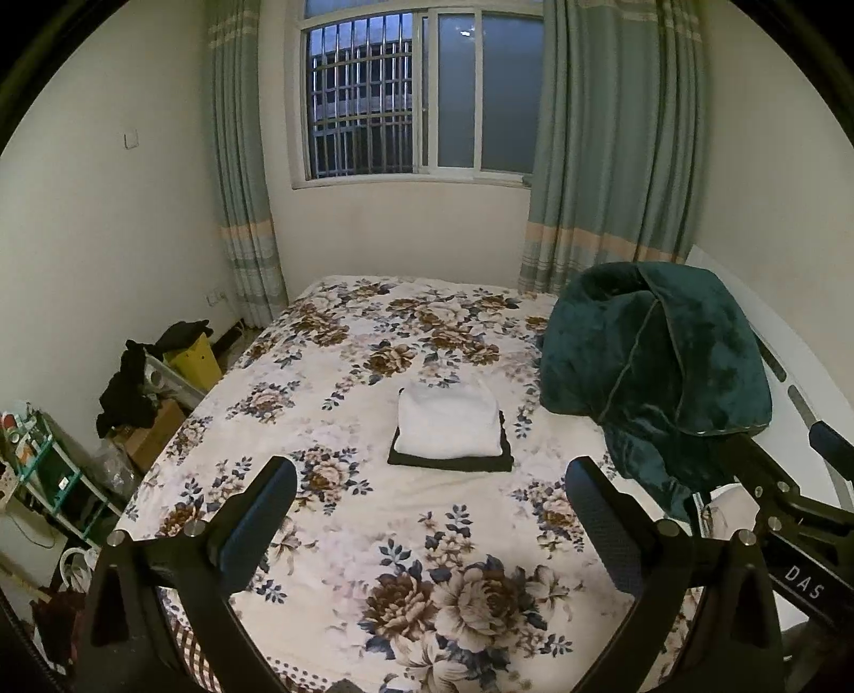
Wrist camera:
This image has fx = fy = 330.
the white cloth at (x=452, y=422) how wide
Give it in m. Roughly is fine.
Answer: 0.25 m
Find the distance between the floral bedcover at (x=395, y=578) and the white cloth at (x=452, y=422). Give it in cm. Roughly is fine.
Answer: 39 cm
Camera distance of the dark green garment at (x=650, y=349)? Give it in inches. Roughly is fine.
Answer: 32 in
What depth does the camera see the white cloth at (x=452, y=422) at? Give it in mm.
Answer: 774 mm
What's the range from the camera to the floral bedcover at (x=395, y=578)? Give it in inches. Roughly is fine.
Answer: 22 in
